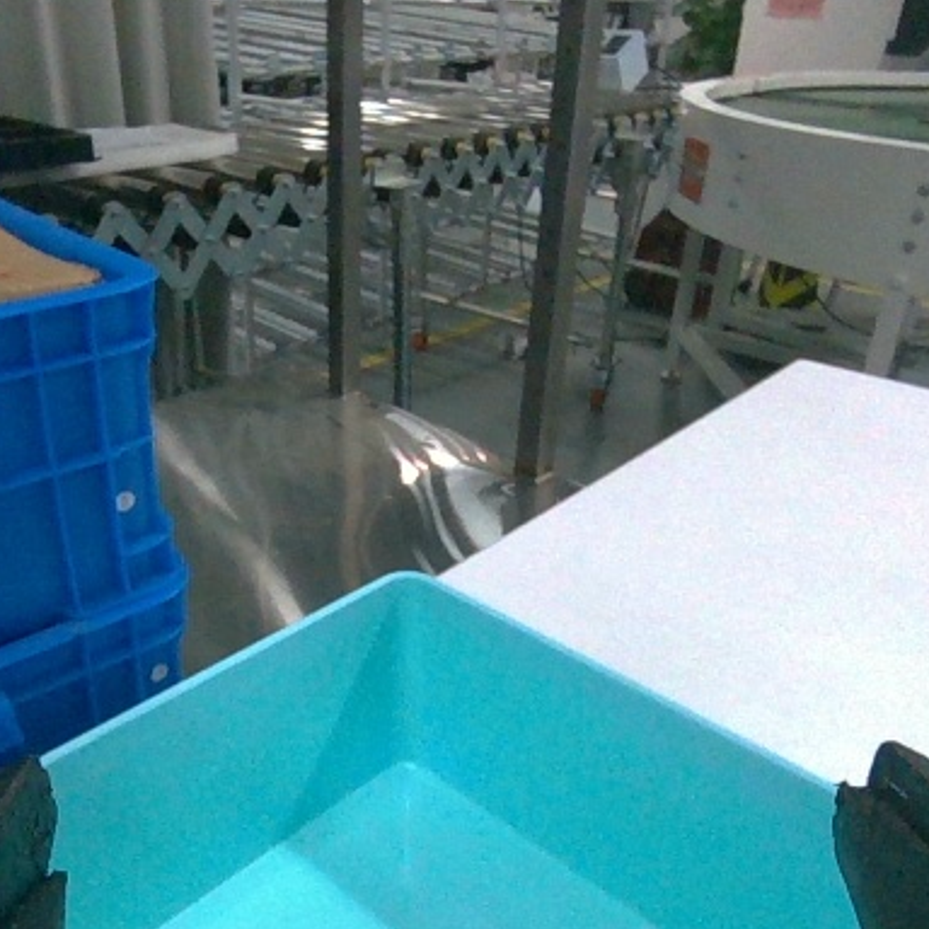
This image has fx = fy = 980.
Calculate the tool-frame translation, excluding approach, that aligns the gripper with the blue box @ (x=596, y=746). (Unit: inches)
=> right: 3.0, then down: 7.1
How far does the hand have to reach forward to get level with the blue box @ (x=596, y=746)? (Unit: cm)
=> 20.4
